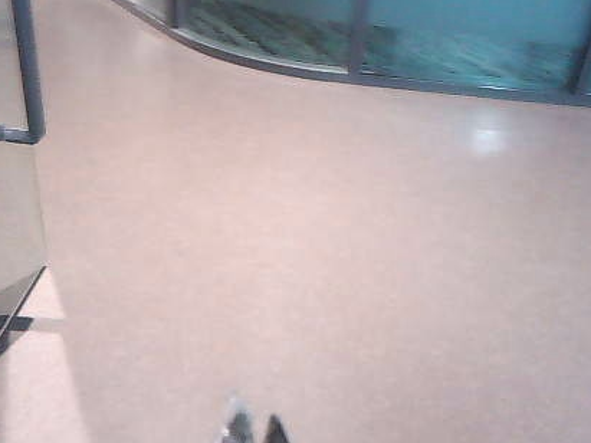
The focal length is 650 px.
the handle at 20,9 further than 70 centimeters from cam Yes.
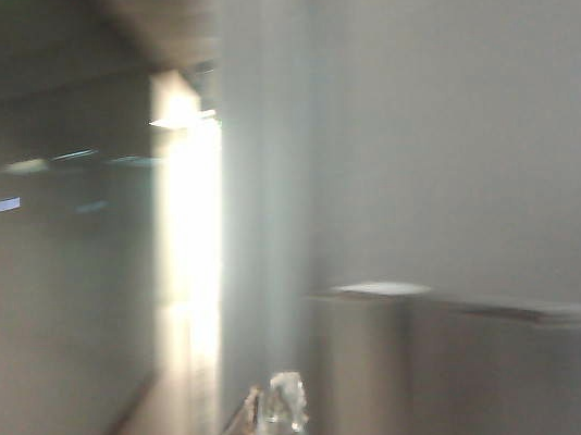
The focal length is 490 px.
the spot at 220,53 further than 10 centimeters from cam Yes.
